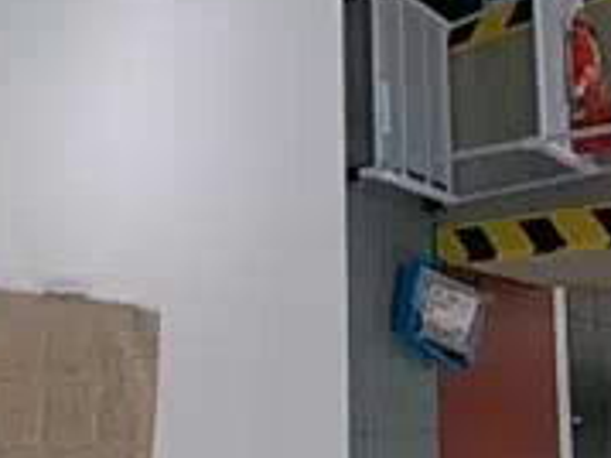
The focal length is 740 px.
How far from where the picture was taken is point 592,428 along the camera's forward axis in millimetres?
3006

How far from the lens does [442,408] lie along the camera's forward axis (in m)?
2.171

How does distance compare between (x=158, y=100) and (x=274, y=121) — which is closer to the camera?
(x=158, y=100)

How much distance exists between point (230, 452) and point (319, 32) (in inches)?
11.36

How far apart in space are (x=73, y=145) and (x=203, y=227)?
0.299 feet

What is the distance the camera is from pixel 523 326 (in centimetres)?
265.8

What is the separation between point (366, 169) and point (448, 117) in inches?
17.89

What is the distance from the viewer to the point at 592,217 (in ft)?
6.486

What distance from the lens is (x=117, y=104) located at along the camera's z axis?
37.9 centimetres

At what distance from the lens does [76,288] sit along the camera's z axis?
343mm

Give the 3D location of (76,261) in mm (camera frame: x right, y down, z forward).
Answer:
(-111, 15, 346)

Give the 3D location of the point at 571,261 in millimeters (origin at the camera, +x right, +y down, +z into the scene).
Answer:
(742, 96, 2241)

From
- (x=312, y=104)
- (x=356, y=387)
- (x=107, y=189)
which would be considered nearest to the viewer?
(x=107, y=189)

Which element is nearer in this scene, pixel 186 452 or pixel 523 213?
pixel 186 452

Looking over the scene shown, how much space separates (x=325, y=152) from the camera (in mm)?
510

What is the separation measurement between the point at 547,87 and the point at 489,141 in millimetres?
448

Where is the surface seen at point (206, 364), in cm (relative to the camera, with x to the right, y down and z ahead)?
(-5.5, 7.4, 40.2)

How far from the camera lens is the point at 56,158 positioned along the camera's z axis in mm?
345

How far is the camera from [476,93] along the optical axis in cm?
223.2

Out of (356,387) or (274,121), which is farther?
(356,387)

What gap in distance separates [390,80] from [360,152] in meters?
0.214

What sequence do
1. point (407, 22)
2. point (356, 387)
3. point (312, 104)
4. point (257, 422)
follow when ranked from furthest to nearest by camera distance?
point (407, 22) → point (356, 387) → point (312, 104) → point (257, 422)

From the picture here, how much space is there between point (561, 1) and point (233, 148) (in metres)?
1.645
